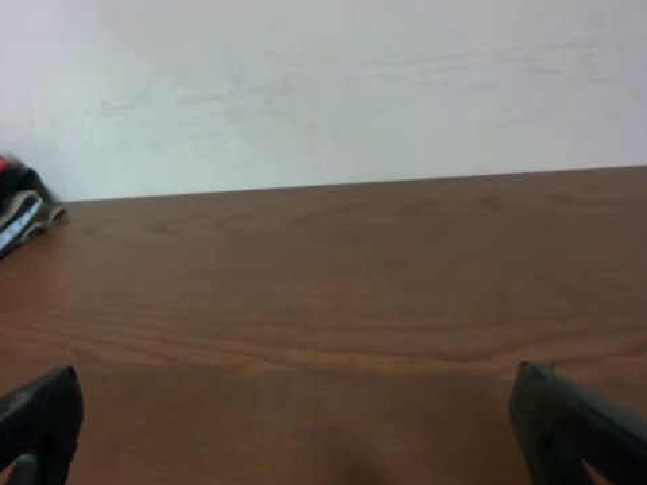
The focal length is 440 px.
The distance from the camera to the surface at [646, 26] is 465 mm.
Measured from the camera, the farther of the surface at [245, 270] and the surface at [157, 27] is the surface at [157, 27].
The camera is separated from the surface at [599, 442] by 70 mm.
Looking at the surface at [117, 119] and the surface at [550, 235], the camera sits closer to the surface at [550, 235].
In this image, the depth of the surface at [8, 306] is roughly 447 mm.
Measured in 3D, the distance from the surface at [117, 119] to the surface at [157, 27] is 147 mm.
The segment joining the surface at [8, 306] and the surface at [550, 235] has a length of 566 mm.
